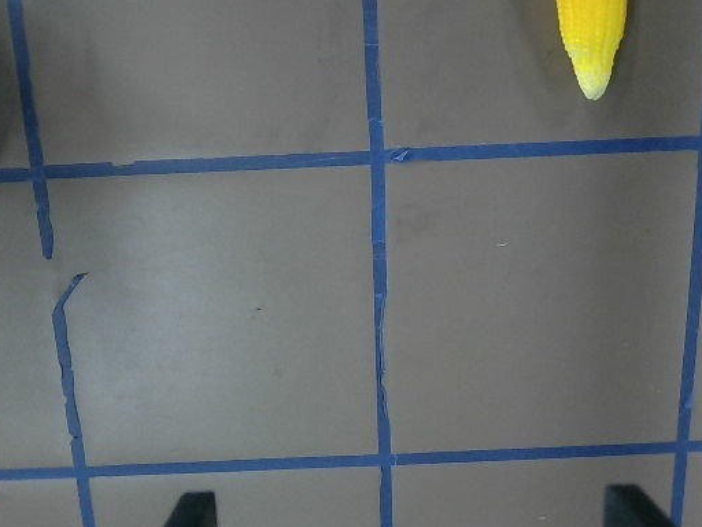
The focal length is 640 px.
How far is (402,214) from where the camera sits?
465mm

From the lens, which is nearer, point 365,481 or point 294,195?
point 294,195

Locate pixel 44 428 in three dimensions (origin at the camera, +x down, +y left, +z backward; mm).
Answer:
(131, 242, -504)

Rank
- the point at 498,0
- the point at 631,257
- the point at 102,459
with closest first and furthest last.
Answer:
the point at 498,0 → the point at 631,257 → the point at 102,459

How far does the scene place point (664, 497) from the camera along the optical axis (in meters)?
0.513

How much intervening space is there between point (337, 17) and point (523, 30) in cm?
12.7

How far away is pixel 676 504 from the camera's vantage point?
0.514 meters

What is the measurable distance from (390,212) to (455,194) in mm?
49

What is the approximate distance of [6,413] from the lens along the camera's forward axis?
1.643 ft

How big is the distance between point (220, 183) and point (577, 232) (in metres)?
0.264

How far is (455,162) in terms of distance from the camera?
457 millimetres

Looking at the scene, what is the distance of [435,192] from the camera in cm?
46.1

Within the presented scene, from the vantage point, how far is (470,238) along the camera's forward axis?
1.537ft

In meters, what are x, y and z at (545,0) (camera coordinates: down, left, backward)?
(-0.178, -0.132, -0.433)

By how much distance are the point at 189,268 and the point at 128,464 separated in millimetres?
172

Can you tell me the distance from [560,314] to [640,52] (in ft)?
0.636

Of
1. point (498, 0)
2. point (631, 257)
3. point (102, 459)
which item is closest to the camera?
point (498, 0)

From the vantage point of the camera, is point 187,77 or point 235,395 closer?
point 187,77

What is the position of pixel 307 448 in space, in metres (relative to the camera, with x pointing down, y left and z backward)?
(0.147, 0.034, -0.506)

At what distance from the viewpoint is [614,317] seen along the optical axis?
0.481 meters

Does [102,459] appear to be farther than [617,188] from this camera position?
Yes

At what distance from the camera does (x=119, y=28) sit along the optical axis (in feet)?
1.440

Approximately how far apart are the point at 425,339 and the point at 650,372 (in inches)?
6.99
